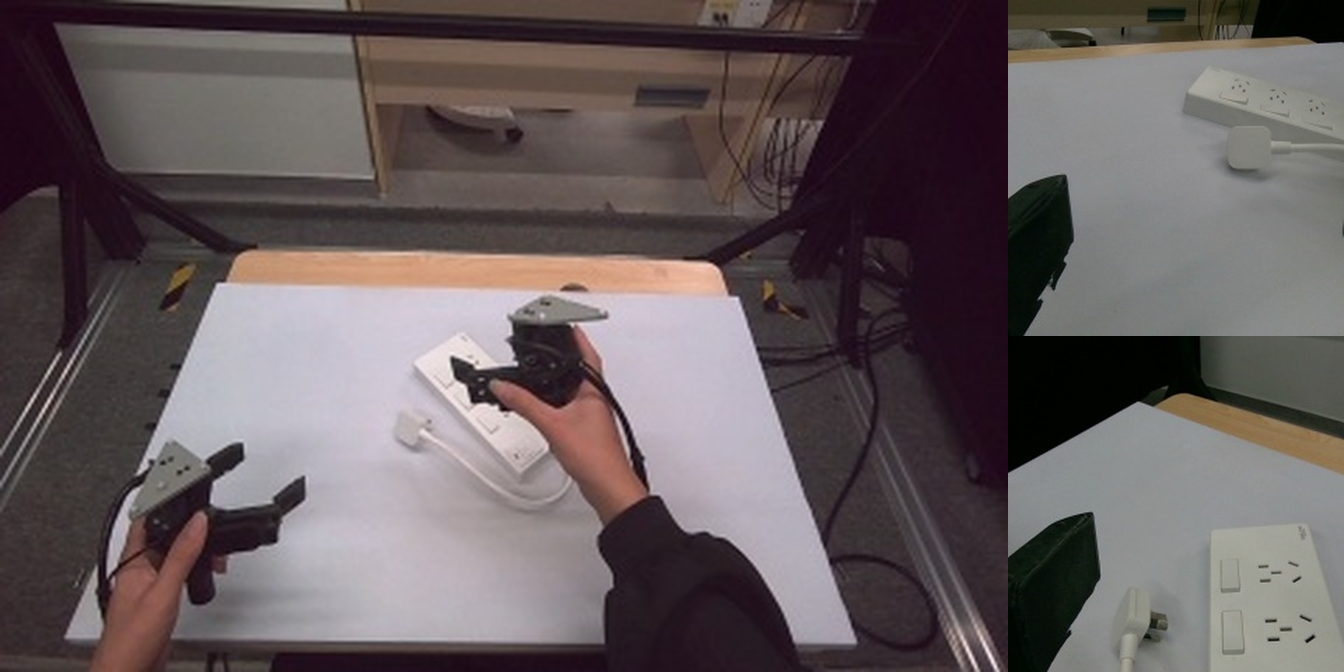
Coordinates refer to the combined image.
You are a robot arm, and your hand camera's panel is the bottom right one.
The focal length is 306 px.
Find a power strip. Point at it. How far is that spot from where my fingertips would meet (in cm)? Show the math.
Where the fingertips would meet: at (1231, 521), depth ≈ 11.2 cm
Power strip: at (1276, 609), depth ≈ 21.1 cm
Ahead = object depth - fingertip depth = 21.1 - 11.2 = 9.9 cm
Right of the fingertips ≈ 3.9 cm
Down from the fingertips ≈ 6.7 cm
Distance = √(ahead² + right² + down²) = √(9.9² + 3.9² + 6.7²) = 12.6 cm
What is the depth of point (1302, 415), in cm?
150.2
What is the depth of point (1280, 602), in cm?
21.4
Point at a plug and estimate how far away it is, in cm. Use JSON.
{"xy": [1137, 616], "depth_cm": 20.7}
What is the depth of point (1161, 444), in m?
0.43
